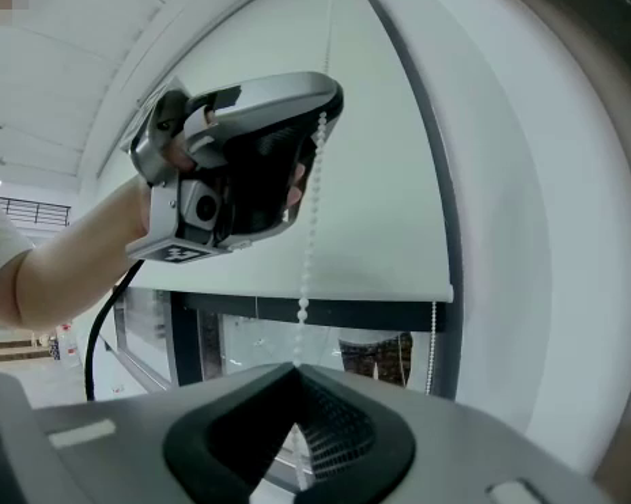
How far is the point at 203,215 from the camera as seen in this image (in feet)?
0.41

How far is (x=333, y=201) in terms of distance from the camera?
0.36m

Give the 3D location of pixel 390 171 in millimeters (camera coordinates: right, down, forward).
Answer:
(127, -135, 327)

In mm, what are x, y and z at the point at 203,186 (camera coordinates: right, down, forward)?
(-72, -44, 120)

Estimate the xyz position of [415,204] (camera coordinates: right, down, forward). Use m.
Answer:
(0.157, -0.076, 0.306)

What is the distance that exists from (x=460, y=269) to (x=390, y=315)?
0.15 meters

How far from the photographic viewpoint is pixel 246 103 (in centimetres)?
10.4

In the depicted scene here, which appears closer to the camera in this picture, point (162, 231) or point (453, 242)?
point (162, 231)

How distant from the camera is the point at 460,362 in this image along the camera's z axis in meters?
0.30

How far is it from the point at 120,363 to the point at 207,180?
206.6 cm

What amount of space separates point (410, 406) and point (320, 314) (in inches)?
15.62

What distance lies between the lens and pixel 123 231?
0.452 feet

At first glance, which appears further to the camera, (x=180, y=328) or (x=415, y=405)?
(x=180, y=328)

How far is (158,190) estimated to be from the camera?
11.6cm

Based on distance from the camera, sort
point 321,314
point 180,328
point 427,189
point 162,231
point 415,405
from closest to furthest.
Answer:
1. point 415,405
2. point 162,231
3. point 427,189
4. point 321,314
5. point 180,328

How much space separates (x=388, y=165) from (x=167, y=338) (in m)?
0.92

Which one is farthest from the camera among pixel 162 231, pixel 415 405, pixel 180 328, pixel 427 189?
pixel 180 328

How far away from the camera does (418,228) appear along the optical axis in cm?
30.1

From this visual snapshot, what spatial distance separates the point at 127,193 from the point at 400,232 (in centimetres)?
34.5

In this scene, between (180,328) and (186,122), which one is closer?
(186,122)

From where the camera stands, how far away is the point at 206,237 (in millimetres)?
134

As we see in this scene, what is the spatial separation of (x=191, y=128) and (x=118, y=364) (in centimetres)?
211.0

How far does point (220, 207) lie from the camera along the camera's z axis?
0.448 ft
